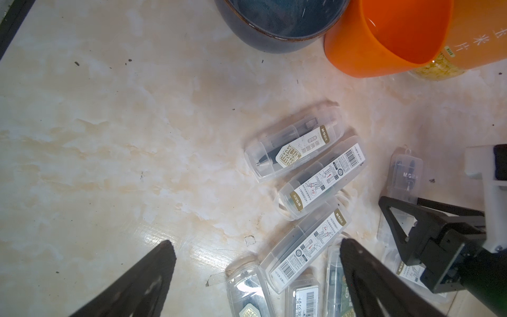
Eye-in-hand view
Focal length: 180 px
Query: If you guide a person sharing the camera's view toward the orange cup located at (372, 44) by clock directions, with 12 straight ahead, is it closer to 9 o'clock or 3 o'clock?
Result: 3 o'clock
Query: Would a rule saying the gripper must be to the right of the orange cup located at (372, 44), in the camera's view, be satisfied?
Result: No
